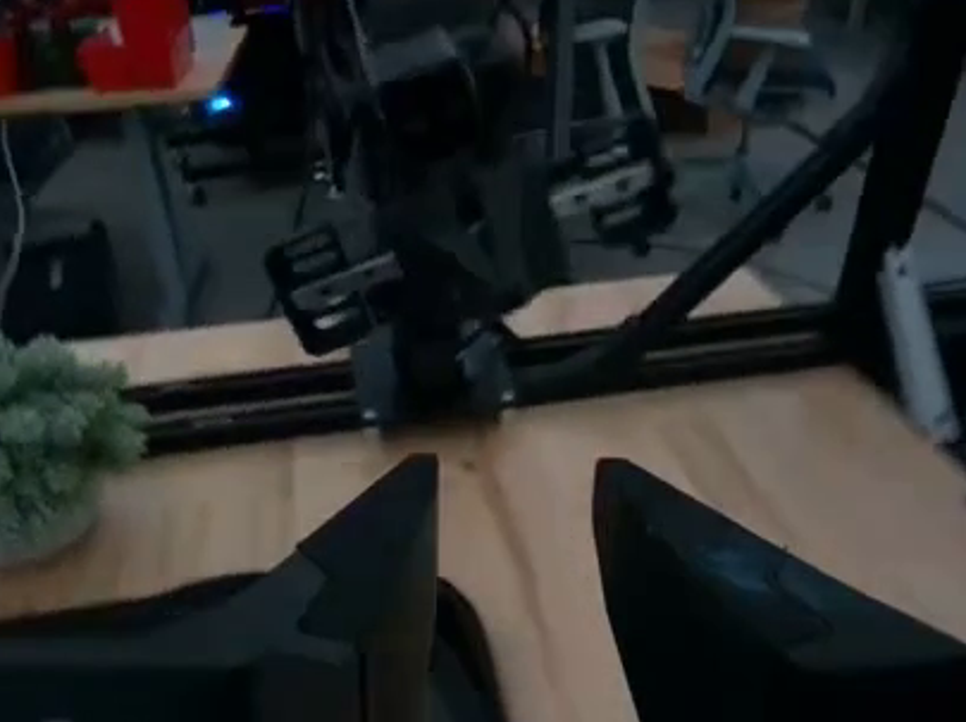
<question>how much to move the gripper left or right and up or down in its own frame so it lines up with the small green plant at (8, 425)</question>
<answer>Left 27.6 cm, then down 13.1 cm</answer>
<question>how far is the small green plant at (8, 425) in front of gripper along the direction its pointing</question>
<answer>31.2 cm</answer>
